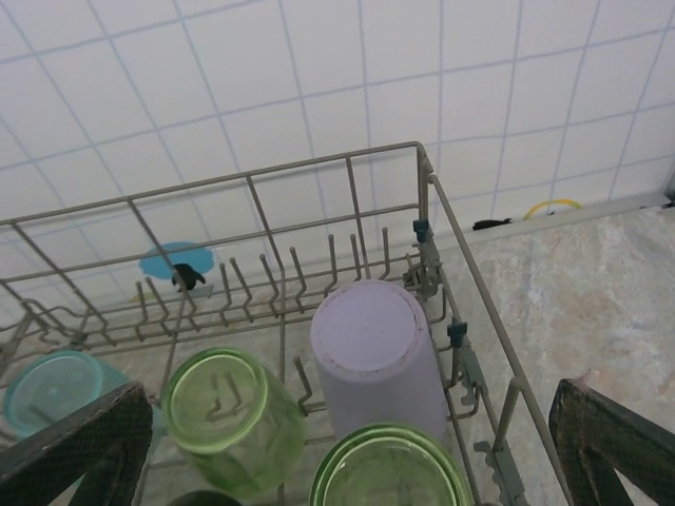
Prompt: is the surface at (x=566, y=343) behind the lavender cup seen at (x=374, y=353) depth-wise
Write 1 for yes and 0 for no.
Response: 1

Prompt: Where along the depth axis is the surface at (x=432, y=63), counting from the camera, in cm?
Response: Its depth is about 38.2 cm.

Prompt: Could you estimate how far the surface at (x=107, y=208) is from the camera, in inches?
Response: The depth is 17.3 in.

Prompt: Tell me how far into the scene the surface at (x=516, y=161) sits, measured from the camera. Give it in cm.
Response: It's about 46.7 cm away.

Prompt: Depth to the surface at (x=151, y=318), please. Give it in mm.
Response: 482 mm, roughly.

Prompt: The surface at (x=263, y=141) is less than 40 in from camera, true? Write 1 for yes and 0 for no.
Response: 1

